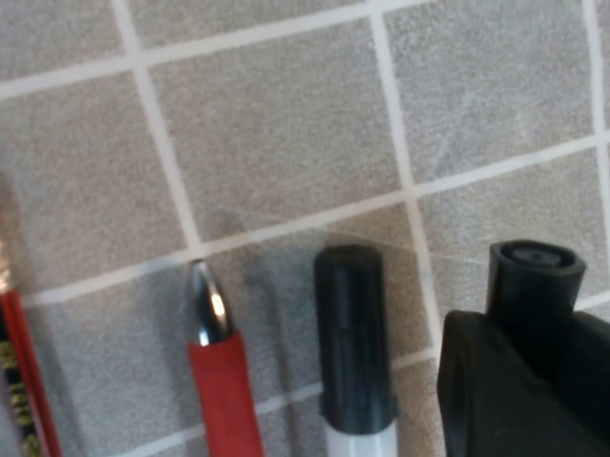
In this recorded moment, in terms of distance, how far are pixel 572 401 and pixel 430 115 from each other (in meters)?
0.062

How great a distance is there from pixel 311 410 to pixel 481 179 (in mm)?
65

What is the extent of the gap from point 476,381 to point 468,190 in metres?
0.056

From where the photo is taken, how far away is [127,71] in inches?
4.28

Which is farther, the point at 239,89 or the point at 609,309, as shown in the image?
the point at 609,309

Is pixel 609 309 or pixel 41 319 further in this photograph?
pixel 609 309

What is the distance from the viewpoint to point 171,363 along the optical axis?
0.399 feet

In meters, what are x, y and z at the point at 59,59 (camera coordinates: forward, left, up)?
(0.106, 0.044, 0.032)

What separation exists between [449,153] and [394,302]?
35 millimetres

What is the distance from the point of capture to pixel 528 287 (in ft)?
0.332

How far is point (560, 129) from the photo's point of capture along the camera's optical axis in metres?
0.130

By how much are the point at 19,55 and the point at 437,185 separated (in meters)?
0.086

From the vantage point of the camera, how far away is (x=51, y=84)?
106 millimetres

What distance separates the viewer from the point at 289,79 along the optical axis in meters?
0.115

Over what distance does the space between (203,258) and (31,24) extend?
0.174 ft

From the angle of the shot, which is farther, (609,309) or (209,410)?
(609,309)

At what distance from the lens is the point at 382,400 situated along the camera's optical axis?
0.409 feet

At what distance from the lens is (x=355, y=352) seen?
0.122 m

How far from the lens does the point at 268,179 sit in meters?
0.118

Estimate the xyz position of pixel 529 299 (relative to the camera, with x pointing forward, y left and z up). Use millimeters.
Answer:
(102, -40, -11)

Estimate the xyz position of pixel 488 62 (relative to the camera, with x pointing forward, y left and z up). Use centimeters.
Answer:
(12.3, -4.0, 3.7)
